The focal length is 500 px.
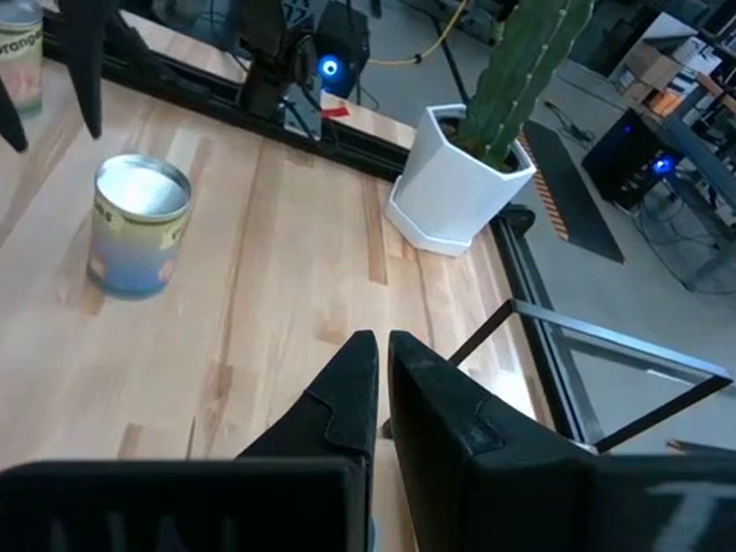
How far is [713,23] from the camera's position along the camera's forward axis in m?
4.15

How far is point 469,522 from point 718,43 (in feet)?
16.56

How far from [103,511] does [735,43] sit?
16.755 ft

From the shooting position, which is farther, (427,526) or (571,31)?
(571,31)

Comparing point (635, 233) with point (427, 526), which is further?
point (635, 233)

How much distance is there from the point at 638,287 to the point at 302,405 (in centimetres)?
321.0

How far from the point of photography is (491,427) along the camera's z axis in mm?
67

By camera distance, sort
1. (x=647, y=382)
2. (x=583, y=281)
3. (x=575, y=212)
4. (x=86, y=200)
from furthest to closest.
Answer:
(x=575, y=212)
(x=583, y=281)
(x=647, y=382)
(x=86, y=200)

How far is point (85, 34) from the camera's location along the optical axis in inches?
10.21

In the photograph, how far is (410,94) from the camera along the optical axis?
3348 millimetres

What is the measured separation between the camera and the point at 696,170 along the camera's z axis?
3476 millimetres

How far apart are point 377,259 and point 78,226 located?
0.30 metres

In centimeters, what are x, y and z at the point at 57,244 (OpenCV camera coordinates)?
(-25.6, -2.6, 40.1)

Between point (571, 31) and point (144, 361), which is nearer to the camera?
point (144, 361)

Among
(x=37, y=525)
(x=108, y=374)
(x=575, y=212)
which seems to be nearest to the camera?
(x=37, y=525)

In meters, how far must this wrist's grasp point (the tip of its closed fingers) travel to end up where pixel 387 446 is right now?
0.33

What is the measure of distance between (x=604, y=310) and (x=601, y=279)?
0.28 m

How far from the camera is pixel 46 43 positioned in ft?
1.79

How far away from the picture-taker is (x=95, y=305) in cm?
38.1

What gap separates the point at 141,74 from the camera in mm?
589

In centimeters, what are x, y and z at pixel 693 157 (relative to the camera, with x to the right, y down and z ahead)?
(214.2, -78.3, 340.3)

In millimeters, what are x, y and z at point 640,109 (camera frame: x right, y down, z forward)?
(1962, -1203, 3719)

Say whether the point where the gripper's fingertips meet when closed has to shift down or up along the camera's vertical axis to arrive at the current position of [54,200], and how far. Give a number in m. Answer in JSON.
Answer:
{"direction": "up", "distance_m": 0.085}

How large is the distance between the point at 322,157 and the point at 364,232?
5.40 inches

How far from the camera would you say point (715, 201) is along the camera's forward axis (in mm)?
3563

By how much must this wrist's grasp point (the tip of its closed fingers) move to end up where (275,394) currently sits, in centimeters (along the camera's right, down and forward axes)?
(-8.0, 7.7, 29.4)

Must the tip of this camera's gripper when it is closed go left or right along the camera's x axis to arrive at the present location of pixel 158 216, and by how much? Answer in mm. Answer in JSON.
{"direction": "left", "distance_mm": 151}
